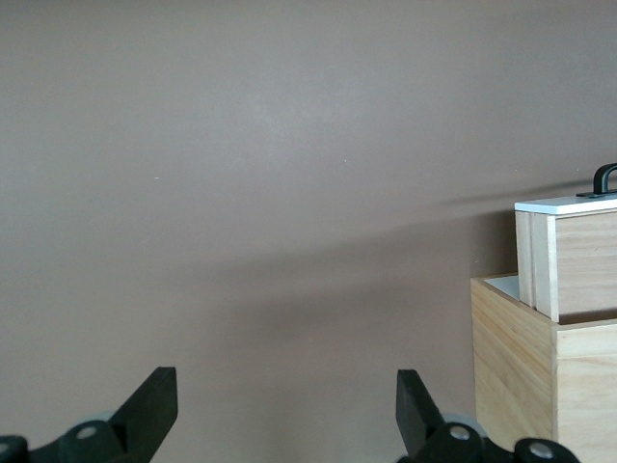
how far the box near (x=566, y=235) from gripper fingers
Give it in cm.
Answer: 42.7
